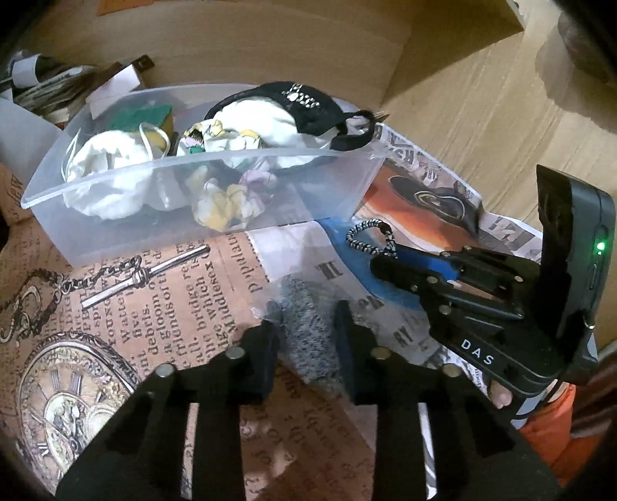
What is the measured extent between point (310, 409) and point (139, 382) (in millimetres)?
95

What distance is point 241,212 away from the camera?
0.160 meters

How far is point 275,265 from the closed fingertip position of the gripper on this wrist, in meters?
0.047

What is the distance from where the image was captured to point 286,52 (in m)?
0.271

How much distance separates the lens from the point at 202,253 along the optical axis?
0.153m

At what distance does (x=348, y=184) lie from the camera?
183 mm

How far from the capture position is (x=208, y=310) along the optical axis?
0.428 ft

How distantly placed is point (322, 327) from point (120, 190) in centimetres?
13.6

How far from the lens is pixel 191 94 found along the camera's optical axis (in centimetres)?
18.8

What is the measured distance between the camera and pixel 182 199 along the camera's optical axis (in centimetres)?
12.5

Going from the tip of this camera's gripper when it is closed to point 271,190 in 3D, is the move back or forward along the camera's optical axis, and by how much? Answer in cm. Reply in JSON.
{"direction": "forward", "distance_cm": 2.4}

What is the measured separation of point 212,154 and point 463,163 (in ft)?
1.162

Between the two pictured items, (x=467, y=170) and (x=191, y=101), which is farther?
(x=467, y=170)

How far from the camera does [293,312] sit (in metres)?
0.134

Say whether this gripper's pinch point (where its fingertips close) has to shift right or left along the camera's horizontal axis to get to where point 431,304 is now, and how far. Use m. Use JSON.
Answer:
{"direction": "right", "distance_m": 0.070}

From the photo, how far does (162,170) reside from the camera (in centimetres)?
10.2

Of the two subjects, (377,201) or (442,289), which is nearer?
(442,289)

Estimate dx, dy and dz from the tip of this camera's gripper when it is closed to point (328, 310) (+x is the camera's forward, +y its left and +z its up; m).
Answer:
(0.004, -0.012, -0.001)

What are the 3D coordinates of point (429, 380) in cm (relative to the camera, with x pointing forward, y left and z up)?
(6.5, -4.1, -4.5)

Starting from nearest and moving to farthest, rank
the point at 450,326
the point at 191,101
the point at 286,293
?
the point at 450,326 < the point at 286,293 < the point at 191,101

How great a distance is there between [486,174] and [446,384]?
0.336 m

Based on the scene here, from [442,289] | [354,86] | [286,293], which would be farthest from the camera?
[354,86]

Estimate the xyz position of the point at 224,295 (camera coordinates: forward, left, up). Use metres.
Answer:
(0.140, 0.052, -0.029)

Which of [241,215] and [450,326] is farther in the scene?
[241,215]

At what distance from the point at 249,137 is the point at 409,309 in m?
0.182

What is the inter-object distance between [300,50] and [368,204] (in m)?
0.274

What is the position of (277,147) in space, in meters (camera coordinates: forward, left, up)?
(0.180, 0.026, 0.084)
